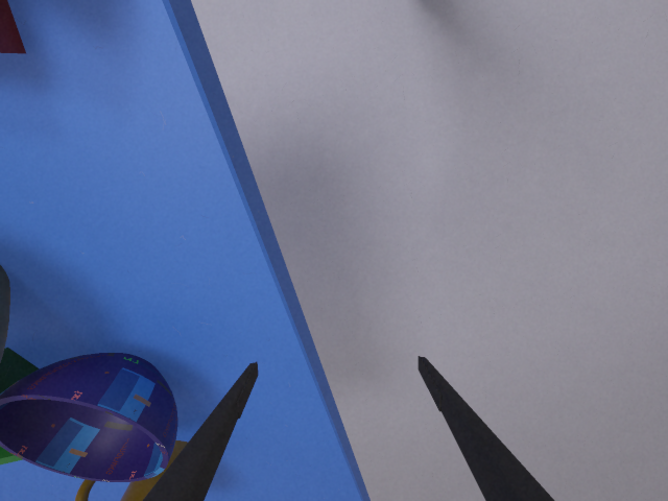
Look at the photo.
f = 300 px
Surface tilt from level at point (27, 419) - 74 deg
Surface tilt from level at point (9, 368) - 90 deg
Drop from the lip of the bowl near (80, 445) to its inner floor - 54 millimeters
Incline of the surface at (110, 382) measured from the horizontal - 76 deg
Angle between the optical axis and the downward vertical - 32 deg
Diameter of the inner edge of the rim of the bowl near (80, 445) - 113 millimeters
